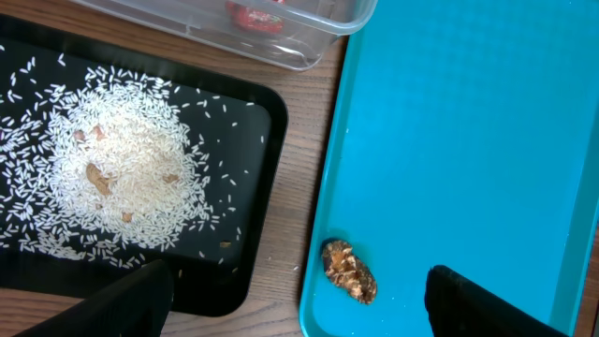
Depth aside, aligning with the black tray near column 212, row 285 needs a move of 7.8 cm left and 14.0 cm down.
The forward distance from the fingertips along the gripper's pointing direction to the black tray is 12.7 cm.
